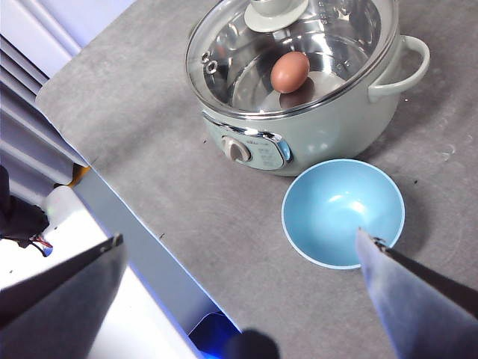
(1) Camera frame question: should the TCP go up or down to point at the egg at x=289, y=72?
Solution: up
(2) How far is the blue bowl at x=340, y=196 beyond where the jaws currently end, along the gripper axis?
Solution: 24.4 centimetres
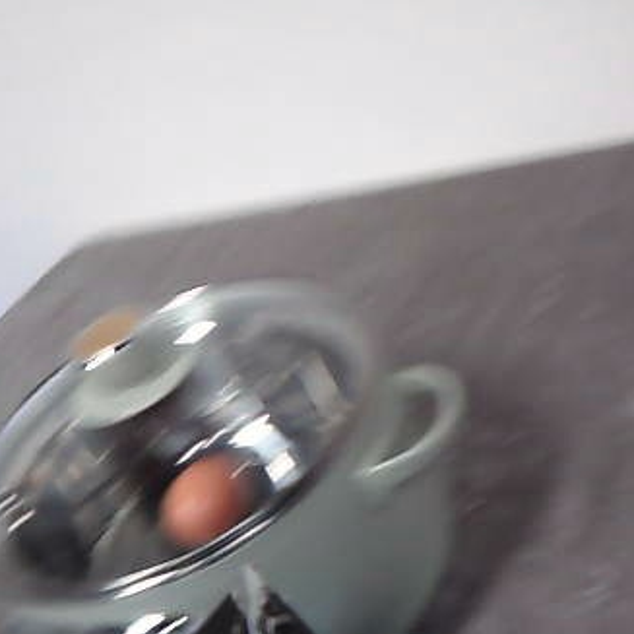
(3) How far is the egg at x=206, y=501 beyond where the jaws currently end, along the gripper axis?
Solution: 31.5 centimetres
